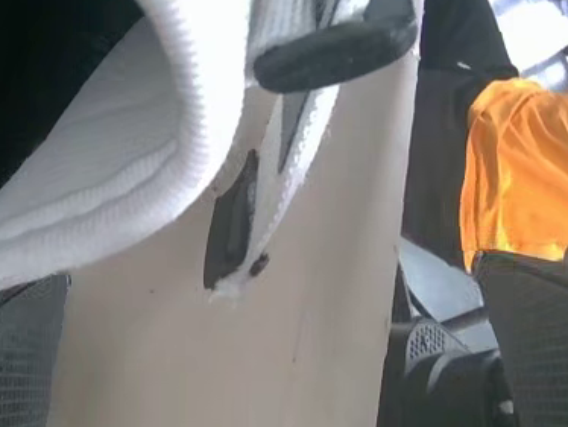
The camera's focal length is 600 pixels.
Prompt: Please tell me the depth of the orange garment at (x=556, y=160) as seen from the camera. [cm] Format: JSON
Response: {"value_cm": 89}

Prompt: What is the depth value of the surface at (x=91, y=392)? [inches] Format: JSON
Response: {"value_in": 4}

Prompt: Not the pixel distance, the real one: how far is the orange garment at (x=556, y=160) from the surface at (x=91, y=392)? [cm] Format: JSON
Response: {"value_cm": 91}

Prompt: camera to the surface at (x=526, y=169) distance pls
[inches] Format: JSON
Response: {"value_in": 35}

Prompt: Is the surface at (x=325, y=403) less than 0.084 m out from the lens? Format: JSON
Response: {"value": false}

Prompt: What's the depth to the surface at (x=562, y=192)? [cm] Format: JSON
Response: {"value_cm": 89}

